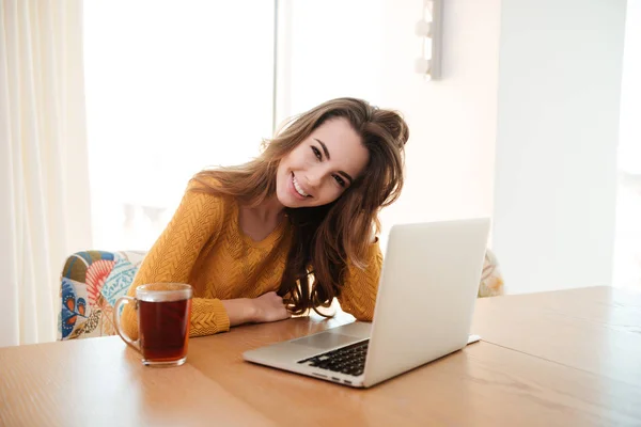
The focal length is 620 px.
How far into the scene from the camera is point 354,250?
1.43 meters

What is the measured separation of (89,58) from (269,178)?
1.83 metres

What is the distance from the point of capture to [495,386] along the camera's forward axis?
813mm

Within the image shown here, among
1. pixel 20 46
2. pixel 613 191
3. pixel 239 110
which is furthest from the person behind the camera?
pixel 239 110

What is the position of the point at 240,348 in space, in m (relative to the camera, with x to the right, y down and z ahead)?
(-0.13, 0.21, 0.98)

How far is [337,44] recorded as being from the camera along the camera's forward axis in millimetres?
3473

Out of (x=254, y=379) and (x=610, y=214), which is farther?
(x=610, y=214)

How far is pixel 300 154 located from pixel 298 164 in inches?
1.0

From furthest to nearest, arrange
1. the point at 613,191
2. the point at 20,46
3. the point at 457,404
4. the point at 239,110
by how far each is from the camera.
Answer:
the point at 239,110 → the point at 613,191 → the point at 20,46 → the point at 457,404

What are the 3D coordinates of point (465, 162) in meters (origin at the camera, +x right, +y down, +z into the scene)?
(0.61, -0.21, 2.58)

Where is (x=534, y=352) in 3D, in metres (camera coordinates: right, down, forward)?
(0.35, 0.23, 1.00)

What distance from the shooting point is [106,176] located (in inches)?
117

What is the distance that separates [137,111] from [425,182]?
4.79ft

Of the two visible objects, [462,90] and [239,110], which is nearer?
[462,90]

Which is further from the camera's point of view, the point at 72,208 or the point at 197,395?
the point at 72,208

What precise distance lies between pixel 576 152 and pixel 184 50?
2.00 metres

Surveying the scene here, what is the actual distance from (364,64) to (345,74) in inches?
8.4

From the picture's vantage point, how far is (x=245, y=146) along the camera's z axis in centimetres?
353

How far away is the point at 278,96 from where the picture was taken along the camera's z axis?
3.66 metres

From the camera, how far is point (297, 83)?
3652mm

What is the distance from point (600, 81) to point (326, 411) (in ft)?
8.06

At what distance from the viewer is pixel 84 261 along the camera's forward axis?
1.37 meters

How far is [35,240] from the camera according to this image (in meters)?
2.39
